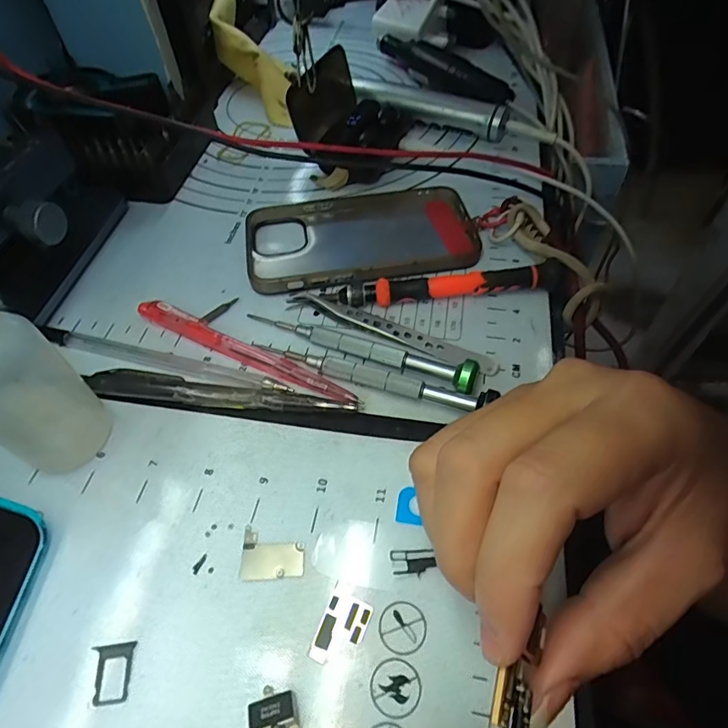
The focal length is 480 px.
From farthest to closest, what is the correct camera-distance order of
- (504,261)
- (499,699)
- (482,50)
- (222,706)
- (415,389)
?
1. (482,50)
2. (504,261)
3. (415,389)
4. (222,706)
5. (499,699)

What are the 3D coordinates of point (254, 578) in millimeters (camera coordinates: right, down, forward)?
(-42, 82, 184)

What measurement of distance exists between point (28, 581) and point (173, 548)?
54 millimetres

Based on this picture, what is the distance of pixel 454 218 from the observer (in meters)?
0.30

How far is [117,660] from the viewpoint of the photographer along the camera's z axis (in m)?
0.17

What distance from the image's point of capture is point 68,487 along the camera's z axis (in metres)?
0.21

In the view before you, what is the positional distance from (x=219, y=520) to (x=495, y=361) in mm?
146

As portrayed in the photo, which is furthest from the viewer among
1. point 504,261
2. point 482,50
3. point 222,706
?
point 482,50

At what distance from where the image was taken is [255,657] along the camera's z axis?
170mm

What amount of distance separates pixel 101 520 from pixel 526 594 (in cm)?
16.9

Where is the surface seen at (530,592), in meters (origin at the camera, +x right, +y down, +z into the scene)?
(0.041, 0.056, 0.118)

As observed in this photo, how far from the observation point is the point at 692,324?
705 mm

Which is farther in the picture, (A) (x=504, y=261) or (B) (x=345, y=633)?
(A) (x=504, y=261)

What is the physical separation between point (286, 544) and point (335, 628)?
0.04 m

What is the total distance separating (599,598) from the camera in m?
0.14

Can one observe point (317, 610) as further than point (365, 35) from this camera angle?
No

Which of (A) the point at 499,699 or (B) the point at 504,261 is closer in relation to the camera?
(A) the point at 499,699

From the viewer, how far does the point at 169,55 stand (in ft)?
1.15

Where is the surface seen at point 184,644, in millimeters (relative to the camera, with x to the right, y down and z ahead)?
(-64, 100, 173)

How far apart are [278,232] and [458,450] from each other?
0.694 feet

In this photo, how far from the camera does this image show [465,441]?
140 millimetres

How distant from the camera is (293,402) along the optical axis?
0.22 m

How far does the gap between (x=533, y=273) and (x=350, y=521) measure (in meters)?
0.16
